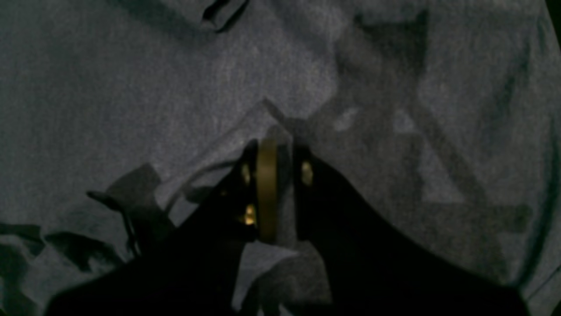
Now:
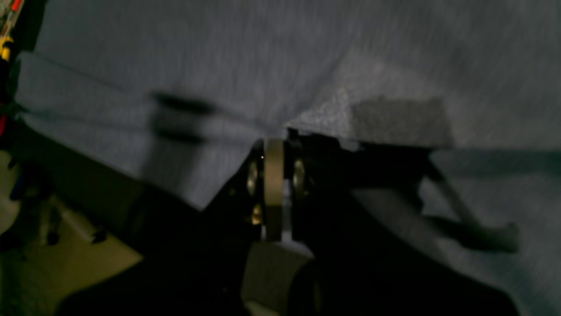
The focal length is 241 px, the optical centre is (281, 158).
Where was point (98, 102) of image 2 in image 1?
out of view
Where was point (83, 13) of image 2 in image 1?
out of view
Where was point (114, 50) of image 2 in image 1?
out of view
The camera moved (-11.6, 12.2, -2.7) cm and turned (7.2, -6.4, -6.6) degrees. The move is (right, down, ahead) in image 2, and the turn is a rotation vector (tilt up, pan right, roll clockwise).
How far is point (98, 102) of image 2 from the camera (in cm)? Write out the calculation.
Same point in image 1: out of view, so can't triangulate
Depth ≈ 26.3 cm
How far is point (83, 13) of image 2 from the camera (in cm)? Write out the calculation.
Same point in image 1: out of view, so can't triangulate
Depth ≈ 28.1 cm
